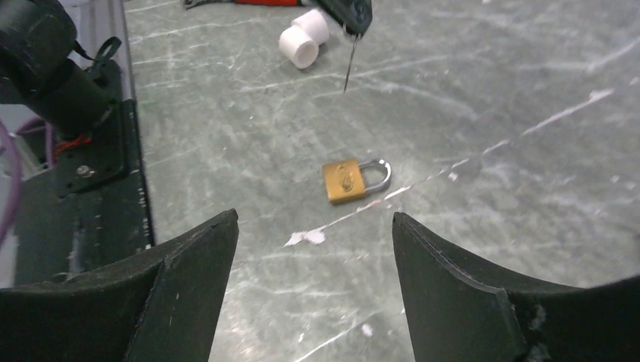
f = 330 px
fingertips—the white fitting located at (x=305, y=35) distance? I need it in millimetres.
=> 266
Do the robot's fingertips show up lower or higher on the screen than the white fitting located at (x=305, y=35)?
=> lower
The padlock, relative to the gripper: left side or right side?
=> right
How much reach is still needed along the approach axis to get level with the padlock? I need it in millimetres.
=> 87
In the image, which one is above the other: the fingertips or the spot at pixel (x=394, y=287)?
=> the fingertips
